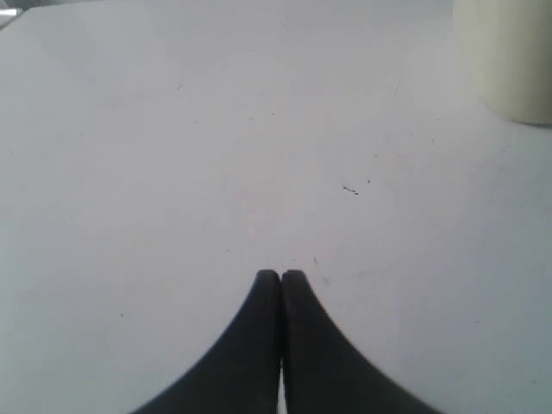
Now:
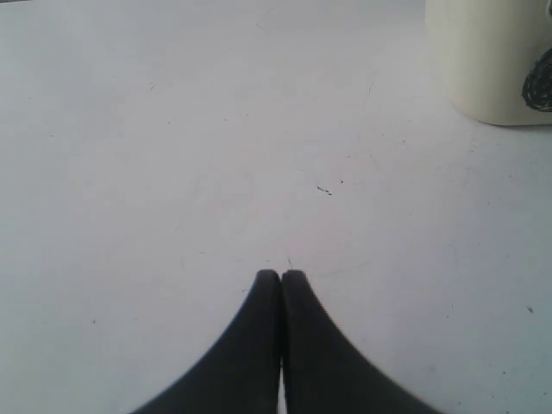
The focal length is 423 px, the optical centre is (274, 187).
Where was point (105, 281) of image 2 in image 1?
[131, 277]
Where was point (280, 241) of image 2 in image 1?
[304, 240]
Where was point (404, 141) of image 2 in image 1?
[432, 141]
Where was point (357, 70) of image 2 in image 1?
[384, 68]
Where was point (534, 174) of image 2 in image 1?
out of view
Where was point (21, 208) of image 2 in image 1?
[51, 204]
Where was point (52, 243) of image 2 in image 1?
[80, 239]
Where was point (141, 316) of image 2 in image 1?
[166, 312]
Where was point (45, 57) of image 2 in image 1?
[75, 58]
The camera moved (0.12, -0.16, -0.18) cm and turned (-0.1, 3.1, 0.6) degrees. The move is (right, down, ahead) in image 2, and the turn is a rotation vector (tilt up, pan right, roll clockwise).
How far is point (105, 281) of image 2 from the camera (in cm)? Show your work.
In image 1: (131, 277)
Lens distortion: small
With the camera's turn undone = (131, 277) rotated by (0.1, -3.1, -0.6) degrees = (106, 280)
Shift in x = 106 - 105 = 1 px, too small to triangulate
Estimated depth: about 27.8 cm
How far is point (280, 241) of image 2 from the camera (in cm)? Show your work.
In image 1: (304, 240)
Lens distortion: small
With the camera's turn undone = (304, 240) rotated by (0.1, -3.1, -0.6) degrees = (282, 239)
Shift in x = 282 - 280 = 2 px, too small to triangulate
Estimated depth: about 28.7 cm
